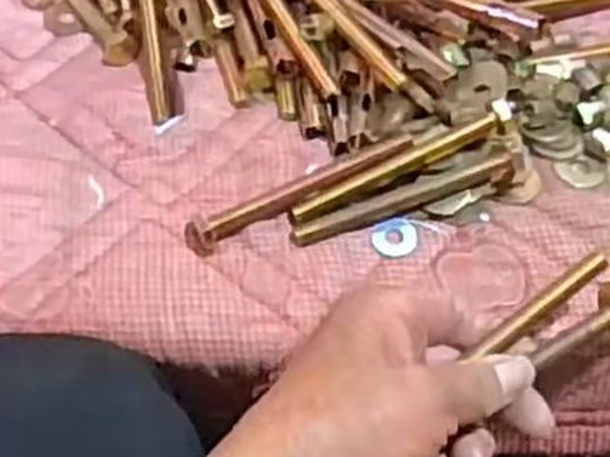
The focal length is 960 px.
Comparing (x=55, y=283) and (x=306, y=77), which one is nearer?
(x=55, y=283)

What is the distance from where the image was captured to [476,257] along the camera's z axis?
41.9cm

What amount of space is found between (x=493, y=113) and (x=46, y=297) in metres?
0.209

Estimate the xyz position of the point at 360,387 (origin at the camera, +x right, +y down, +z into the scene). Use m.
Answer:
(0.018, 0.052, 0.311)

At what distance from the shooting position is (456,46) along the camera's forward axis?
1.545 ft

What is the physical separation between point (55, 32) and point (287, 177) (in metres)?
0.160

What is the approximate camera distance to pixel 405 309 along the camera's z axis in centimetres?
34.9

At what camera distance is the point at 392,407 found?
1.013 ft

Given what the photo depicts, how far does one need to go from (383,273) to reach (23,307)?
0.152 metres

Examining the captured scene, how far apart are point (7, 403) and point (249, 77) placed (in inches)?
8.40

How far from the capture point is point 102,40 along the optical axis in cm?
49.1

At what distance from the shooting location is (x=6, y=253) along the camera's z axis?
410mm

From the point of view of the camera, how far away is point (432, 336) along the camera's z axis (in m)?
0.366

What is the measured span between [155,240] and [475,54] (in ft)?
0.601

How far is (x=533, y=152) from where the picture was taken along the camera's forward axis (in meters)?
0.447

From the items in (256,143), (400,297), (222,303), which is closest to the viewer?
(400,297)

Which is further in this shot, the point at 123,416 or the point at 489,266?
the point at 489,266

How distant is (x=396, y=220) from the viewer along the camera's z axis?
426mm

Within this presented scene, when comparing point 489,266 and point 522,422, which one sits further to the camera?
point 489,266

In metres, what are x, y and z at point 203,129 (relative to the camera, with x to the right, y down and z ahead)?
(-0.048, -0.047, 0.460)

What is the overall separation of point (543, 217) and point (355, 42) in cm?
12.0

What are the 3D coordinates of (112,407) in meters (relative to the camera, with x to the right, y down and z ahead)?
(-0.070, 0.065, 0.347)

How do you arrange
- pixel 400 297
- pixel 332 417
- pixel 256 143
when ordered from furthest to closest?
pixel 256 143 → pixel 400 297 → pixel 332 417
